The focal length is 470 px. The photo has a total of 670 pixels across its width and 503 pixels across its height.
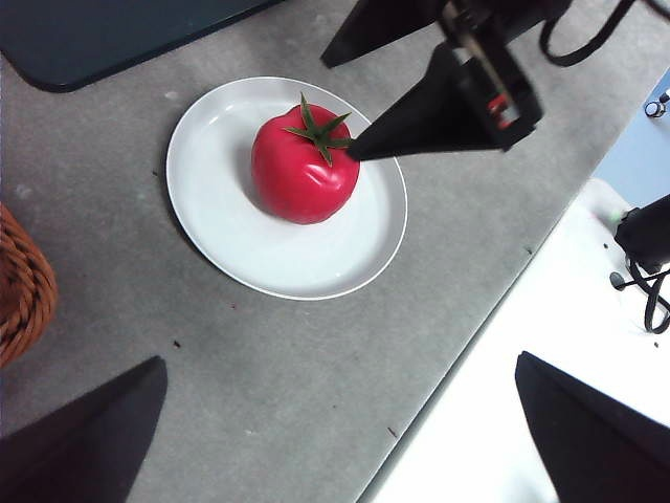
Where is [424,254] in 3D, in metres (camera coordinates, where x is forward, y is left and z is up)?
(0.404, -0.069, -0.002)

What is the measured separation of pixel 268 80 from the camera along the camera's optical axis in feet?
1.26

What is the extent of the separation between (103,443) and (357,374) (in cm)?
26.0

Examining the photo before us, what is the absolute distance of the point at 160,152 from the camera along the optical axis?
0.35m

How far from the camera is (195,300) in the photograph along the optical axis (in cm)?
31.9

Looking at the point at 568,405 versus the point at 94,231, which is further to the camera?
the point at 94,231

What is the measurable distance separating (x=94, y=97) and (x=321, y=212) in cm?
18.3

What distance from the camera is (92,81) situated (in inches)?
13.57

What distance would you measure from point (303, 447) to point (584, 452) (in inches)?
9.77

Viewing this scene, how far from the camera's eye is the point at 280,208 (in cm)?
33.4

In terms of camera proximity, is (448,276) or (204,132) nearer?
(204,132)

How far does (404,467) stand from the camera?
33.2cm

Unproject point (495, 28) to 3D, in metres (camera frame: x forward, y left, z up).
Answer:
(0.221, -0.071, 0.103)

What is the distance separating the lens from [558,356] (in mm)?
418

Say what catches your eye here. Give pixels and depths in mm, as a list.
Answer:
- tomato [298, 173]: 312 mm
- plate [242, 241]: 342 mm

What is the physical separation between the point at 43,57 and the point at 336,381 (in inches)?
12.06

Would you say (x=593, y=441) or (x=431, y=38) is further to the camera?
(x=431, y=38)

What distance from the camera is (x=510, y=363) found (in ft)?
1.30
